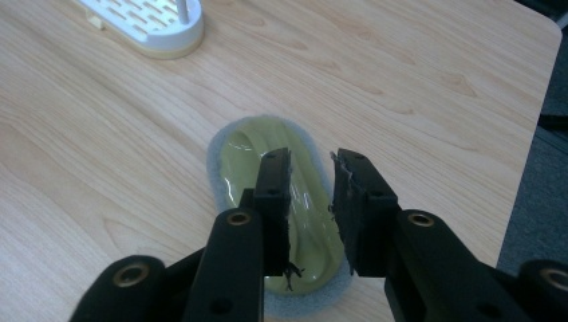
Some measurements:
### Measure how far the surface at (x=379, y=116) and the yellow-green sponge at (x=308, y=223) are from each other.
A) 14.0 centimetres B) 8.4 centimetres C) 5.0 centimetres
A) 14.0 centimetres

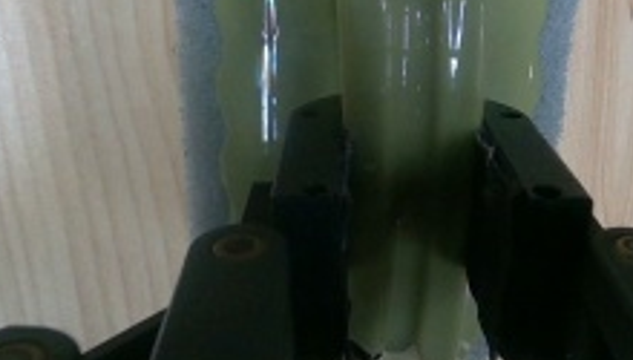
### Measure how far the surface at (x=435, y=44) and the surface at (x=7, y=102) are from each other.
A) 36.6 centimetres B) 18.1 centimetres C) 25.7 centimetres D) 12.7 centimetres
D) 12.7 centimetres

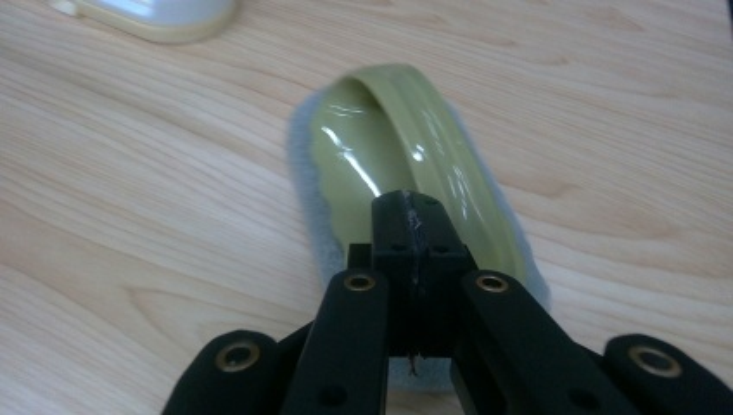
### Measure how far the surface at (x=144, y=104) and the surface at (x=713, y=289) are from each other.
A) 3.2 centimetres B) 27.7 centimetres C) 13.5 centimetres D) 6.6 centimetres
B) 27.7 centimetres

